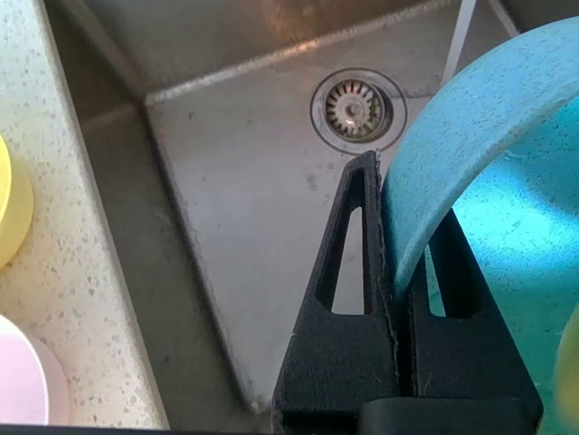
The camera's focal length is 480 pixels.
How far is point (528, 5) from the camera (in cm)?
59.8
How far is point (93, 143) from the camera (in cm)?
35.3
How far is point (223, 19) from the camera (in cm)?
52.3
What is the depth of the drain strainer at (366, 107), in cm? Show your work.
Physical size ≈ 12.3 cm
Edge pixels: (311, 118), (405, 101)
Size in the image = sqrt((405 - 311)^2 + (118 - 101)^2) = 96 px
Depth = focal length * physical size / size in the image = 480 * 12.3 / 96 = 61.5 cm
